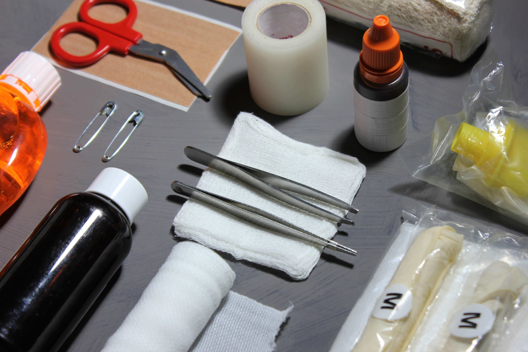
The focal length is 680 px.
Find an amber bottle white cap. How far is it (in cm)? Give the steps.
Location: (121, 190)
Edges: (98, 175), (143, 206)
Span in the image = sqrt((143 - 98)^2 + (206 - 175)^2) = 55 px
Real span ≈ 3.2 cm
Depth = focal length * real span / span in the image = 680 * 3.2 / 55 = 39.6 cm
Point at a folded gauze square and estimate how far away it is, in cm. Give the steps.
Location: (284, 164)
Edges: (181, 236), (355, 158)
Span in the image = sqrt((355 - 181)^2 + (236 - 158)^2) = 191 px
Real span ≈ 11.9 cm
Depth = focal length * real span / span in the image = 680 * 11.9 / 191 = 42.4 cm
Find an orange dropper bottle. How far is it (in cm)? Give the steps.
Location: (381, 88)
Edges: (381, 15), (381, 151)
Span in the image = 151 - 15 = 136 px
Real span ≈ 7.8 cm
Depth = focal length * real span / span in the image = 680 * 7.8 / 136 = 39.0 cm
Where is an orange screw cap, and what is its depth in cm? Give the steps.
Location: (381, 52)
Edges: (380, 83), (381, 15)
Span in the image = sqrt((381 - 380)^2 + (83 - 15)^2) = 68 px
Real span ≈ 3.7 cm
Depth = focal length * real span / span in the image = 680 * 3.7 / 68 = 37.0 cm
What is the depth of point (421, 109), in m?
0.45
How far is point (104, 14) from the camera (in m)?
0.51
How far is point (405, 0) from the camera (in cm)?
44.7
